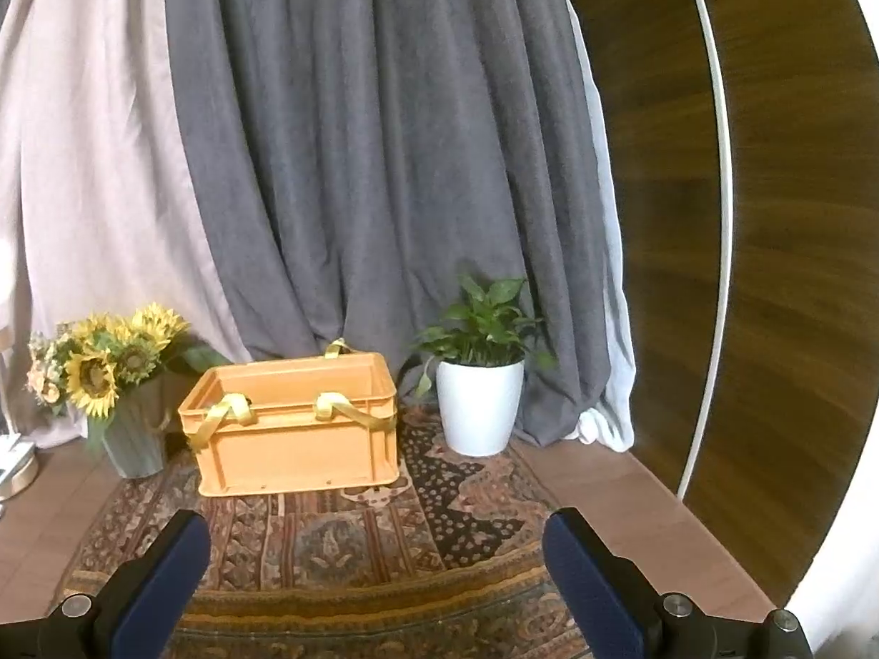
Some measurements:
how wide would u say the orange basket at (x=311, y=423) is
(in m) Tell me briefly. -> Around 0.288 meters across.
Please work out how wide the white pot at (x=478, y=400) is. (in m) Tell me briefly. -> Something like 0.120 meters.
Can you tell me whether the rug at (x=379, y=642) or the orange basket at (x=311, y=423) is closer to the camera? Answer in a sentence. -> That's the rug.
